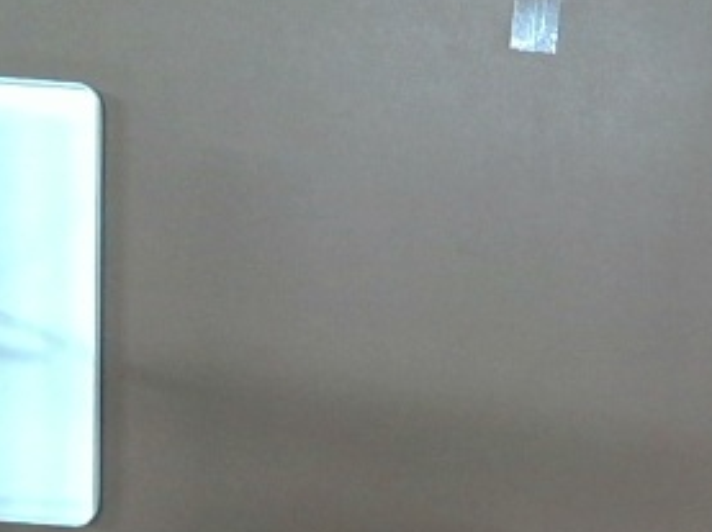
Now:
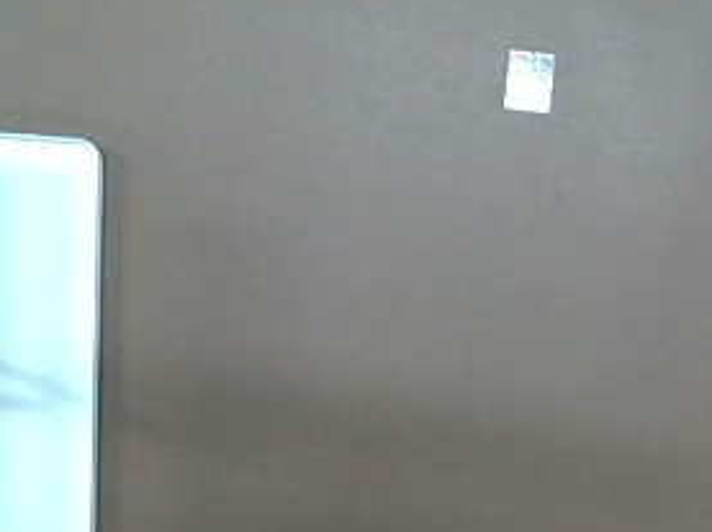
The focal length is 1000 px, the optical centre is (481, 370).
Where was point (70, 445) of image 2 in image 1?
[72, 396]
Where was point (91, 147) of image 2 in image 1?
[89, 92]
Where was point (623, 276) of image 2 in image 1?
[631, 221]
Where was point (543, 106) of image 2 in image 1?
[550, 47]
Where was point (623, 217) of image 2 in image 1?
[631, 160]
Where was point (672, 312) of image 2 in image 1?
[681, 258]
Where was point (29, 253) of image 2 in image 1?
[28, 200]
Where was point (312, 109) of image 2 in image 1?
[314, 51]
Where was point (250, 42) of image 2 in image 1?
out of view
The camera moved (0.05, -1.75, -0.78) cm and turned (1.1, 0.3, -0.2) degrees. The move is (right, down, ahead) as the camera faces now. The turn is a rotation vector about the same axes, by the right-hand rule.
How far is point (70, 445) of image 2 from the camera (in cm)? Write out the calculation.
In image 1: (72, 396)
Lens distortion: small
With the camera's turn undone = (72, 396) rotated by (-1.1, -0.3, 0.2) degrees = (65, 414)
Shift in y = 414 - 445 = -31 px
Pixels from centre = 414 - 370 = 44 px
Depth = (focal length × move down - pixels from centre × move ahead) / shift = (1000 × (-1.75) - 44 × (-0.78)) / (-31) = (-1750 - (-34.32)) / (-31) = -1715.68 / (-31) = 55.3 cm
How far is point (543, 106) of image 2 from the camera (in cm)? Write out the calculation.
In image 1: (550, 47)
Lens distortion: small
With the camera's turn undone = (550, 47) rotated by (-1.1, -0.3, 0.2) degrees = (545, 68)
Shift in y = 68 - 106 = -38 px
Pixels from centre = 68 - 370 = -302 px
Depth = (focal length × move down - pixels from centre × move ahead) / shift = (1000 × (-1.75) - (-302) × (-0.78)) / (-38) = (-1750 - 235.56) / (-38) = -1985.56 / (-38) = 52.3 cm
